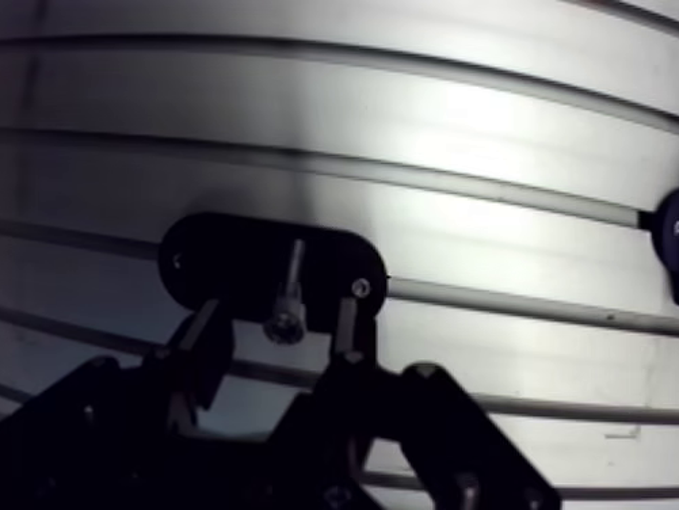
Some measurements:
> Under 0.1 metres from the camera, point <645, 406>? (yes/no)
no
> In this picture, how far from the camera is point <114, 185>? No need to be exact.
24 centimetres
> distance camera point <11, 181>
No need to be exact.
24 centimetres
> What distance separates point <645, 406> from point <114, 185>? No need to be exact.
29 centimetres
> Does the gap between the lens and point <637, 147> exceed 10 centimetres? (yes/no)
yes
